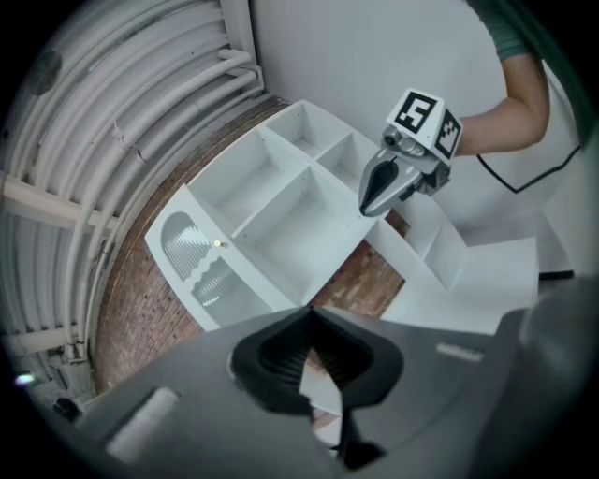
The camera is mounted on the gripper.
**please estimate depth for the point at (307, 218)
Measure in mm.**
706

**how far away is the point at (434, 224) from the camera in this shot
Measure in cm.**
51.3

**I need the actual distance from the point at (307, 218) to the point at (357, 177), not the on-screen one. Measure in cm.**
38.0

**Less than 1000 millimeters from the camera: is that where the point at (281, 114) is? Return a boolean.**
true

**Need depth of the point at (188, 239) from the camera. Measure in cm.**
42.3

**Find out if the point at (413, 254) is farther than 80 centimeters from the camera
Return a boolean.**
false

